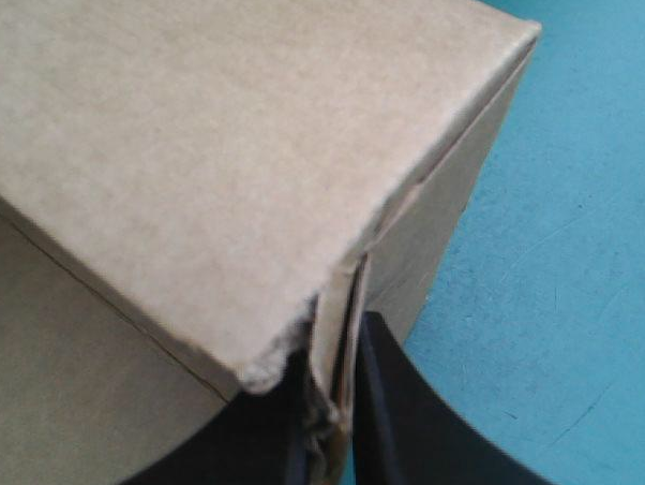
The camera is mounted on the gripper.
**Distance from camera: which is greater, the surface at (x=174, y=64) or the surface at (x=305, y=396)?**
Looks like the surface at (x=174, y=64).

**Which one's further back, the surface at (x=380, y=361) or the surface at (x=585, y=449)?**
The surface at (x=585, y=449) lies farther out.

**So how far away from us is the surface at (x=231, y=189) in this picture?**
About 9.3 cm.

**Say which is more distant from the camera: the surface at (x=437, y=435) or the surface at (x=195, y=46).**
That's the surface at (x=195, y=46).

**What's the length of the vector from the surface at (x=195, y=46) to the surface at (x=305, y=396)?**
About 7.4 cm, straight-line.

